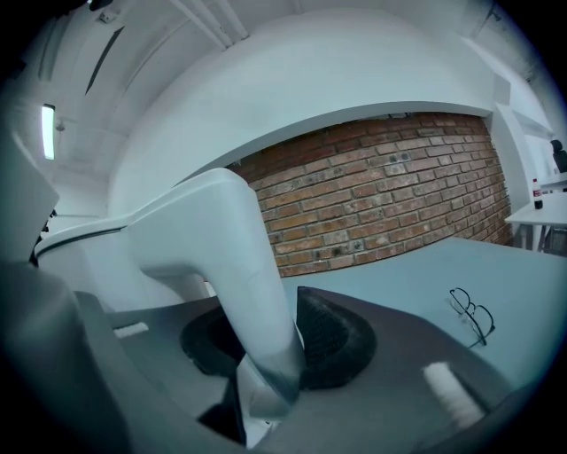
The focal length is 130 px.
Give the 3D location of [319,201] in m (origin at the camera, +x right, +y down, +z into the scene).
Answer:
(0.173, -0.098, 0.611)

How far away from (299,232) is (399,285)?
0.453 m

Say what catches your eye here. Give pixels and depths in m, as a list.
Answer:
- white handle (238, 265): 0.054 m

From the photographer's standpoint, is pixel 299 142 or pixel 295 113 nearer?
pixel 295 113

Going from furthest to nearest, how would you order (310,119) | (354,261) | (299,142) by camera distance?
(299,142)
(354,261)
(310,119)

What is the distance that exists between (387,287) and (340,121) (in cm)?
70.0

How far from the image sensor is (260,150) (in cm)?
69.3

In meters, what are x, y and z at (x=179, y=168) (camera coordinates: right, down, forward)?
(-0.676, -0.359, 0.715)

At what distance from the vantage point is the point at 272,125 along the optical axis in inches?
20.65

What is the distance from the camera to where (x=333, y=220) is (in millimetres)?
593

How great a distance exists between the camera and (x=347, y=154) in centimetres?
56.5

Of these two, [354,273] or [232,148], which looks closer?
[354,273]

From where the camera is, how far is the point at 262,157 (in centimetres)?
69.1

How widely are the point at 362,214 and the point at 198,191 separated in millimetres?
643

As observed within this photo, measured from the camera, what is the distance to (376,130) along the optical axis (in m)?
0.512

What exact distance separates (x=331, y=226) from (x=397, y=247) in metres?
0.331

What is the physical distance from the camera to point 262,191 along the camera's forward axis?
0.692 meters

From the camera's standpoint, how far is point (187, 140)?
0.698m
